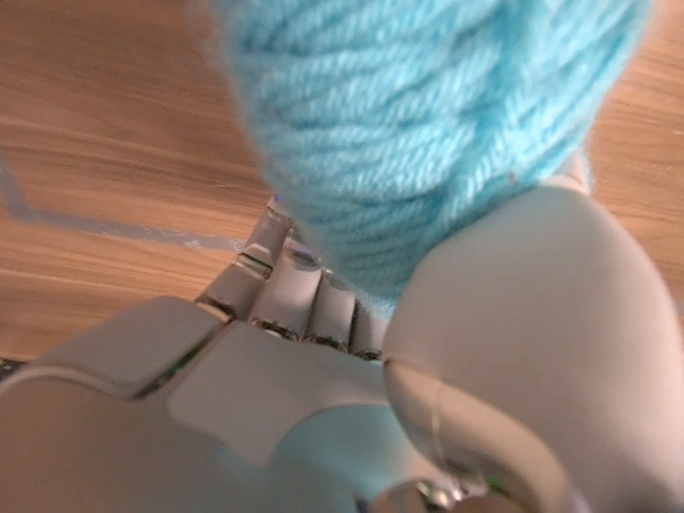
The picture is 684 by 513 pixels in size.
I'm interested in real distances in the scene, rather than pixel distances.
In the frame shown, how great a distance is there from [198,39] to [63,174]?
0.181 metres

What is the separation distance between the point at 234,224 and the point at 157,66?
0.447ft

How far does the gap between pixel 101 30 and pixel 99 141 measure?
84 millimetres

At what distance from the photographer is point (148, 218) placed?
0.339m

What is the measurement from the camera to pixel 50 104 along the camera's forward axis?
0.277 metres

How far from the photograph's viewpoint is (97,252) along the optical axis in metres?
0.367

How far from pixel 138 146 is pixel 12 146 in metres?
0.106

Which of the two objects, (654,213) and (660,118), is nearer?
(660,118)

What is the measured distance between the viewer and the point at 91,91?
27.0cm

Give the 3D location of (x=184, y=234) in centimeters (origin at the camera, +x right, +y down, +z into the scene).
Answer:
(-16.5, -2.1, 35.0)

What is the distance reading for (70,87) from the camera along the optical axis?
10.59 inches

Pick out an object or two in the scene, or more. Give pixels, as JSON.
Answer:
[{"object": "wool", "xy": [416, 130]}]

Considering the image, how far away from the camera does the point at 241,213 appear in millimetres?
333

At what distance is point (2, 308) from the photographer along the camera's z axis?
42.0 centimetres

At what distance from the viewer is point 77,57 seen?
25.7 centimetres

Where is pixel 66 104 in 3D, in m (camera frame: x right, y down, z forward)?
(-0.221, -0.113, 0.277)

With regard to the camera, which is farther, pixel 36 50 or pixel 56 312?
pixel 56 312

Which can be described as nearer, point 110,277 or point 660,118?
point 660,118
